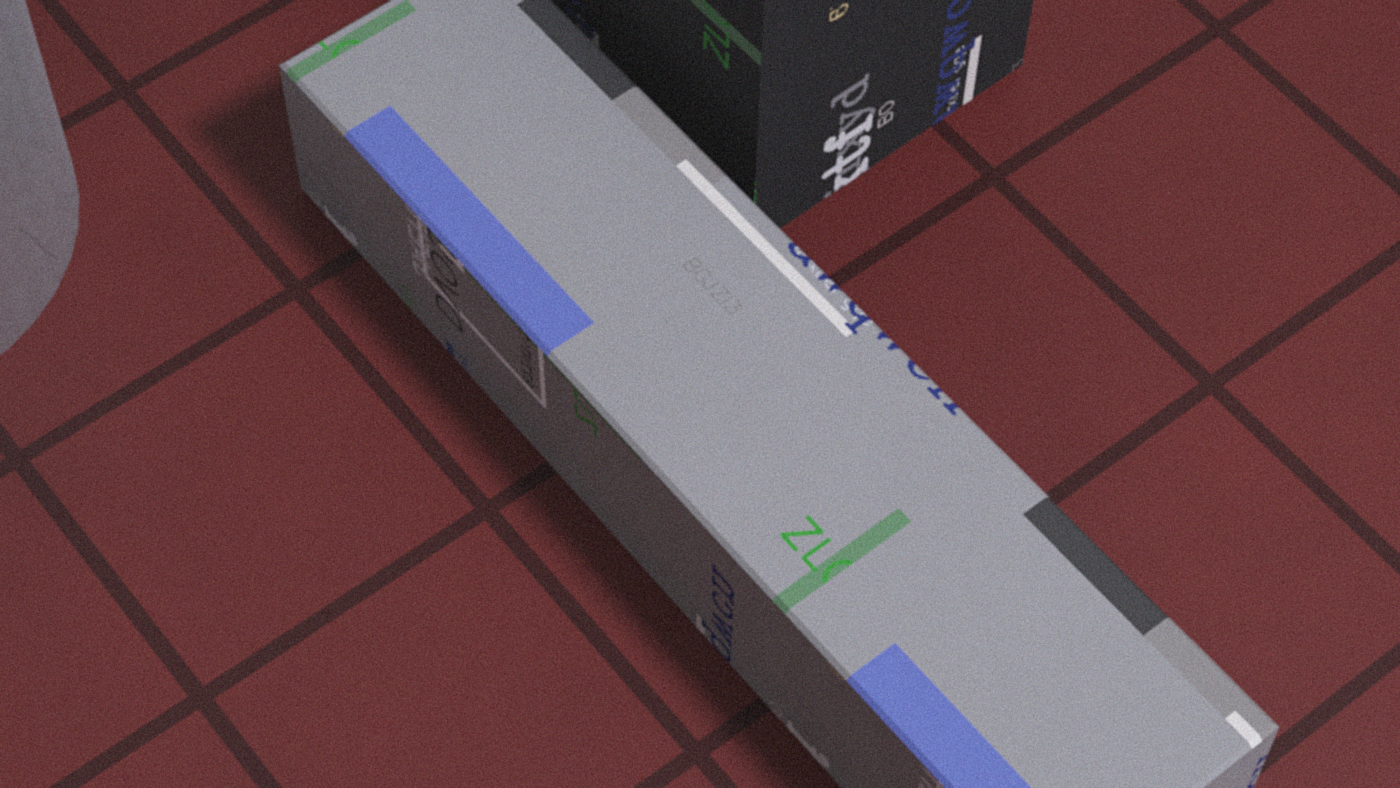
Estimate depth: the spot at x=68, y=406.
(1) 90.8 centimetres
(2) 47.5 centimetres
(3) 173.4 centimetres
2

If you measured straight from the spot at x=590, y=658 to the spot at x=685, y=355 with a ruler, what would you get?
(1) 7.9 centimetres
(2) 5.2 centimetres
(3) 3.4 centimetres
2

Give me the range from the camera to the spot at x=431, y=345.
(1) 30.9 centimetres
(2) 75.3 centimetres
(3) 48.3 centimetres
3

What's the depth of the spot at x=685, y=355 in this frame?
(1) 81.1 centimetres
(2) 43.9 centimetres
2

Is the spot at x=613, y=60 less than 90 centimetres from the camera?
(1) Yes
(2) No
1

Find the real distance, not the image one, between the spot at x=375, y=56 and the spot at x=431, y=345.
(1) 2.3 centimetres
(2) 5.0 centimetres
2

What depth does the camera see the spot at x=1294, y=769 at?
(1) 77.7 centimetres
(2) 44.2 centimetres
2

